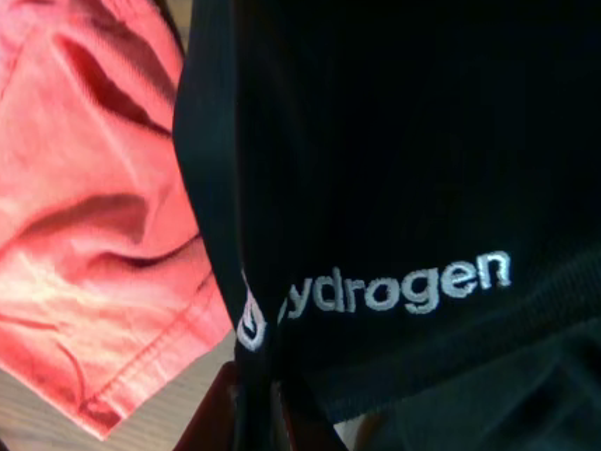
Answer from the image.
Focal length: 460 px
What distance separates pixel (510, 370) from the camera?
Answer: 15.3 cm
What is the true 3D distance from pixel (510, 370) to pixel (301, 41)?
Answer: 12.2 cm
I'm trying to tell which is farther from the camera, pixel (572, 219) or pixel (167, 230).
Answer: pixel (167, 230)
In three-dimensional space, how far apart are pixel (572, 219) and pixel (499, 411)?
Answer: 6.9 cm
